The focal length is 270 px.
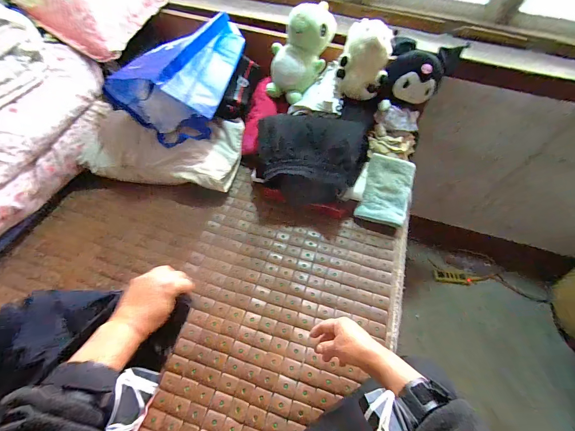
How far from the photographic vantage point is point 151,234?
2.374ft

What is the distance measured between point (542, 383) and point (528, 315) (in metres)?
0.262

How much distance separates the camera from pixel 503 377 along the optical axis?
45.33 inches

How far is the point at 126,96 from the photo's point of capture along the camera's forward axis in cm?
75.0

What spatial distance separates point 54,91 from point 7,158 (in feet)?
0.689

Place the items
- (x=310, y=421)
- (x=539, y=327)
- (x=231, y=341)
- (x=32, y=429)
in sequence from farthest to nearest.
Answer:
(x=539, y=327)
(x=231, y=341)
(x=310, y=421)
(x=32, y=429)

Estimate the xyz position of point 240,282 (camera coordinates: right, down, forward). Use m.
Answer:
(-0.113, 0.161, 0.651)

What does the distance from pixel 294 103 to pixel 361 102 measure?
0.615 feet

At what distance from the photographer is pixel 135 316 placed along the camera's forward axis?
1.143 feet

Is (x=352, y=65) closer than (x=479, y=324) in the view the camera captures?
Yes

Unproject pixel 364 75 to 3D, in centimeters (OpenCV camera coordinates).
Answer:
(20.5, -37.2, 72.9)

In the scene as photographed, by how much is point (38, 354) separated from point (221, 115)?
2.178 ft

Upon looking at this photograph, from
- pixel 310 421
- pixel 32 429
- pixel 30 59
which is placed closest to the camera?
pixel 32 429

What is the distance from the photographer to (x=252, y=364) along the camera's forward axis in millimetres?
553

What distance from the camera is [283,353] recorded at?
56.2cm

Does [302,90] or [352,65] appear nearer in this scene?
[352,65]

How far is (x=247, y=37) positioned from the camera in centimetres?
99.8

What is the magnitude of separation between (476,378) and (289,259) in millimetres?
1140

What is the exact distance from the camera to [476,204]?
1317 millimetres

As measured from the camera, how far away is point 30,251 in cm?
69.8

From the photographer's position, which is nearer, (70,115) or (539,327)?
(70,115)

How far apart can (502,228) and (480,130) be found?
57.6 cm

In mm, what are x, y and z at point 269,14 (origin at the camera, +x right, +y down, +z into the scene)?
(-64, -713, 973)
